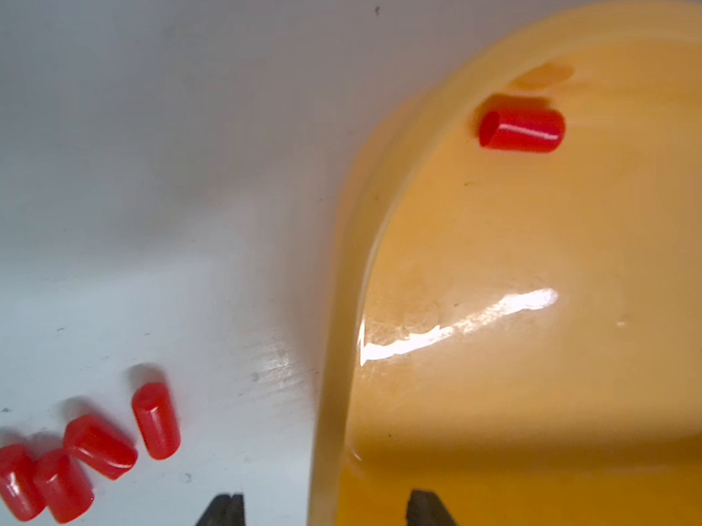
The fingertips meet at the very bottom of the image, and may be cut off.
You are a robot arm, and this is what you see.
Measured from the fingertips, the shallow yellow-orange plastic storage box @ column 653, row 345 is 14 centimeters away.
